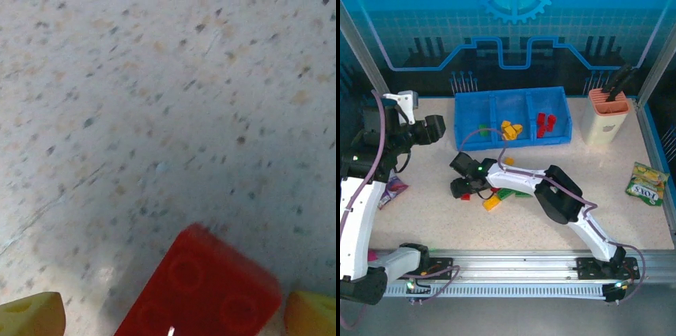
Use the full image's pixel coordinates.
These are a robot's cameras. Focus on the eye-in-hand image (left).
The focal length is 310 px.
The gap from the gripper tips to the red brick at 192,317 is around 1.0 cm.
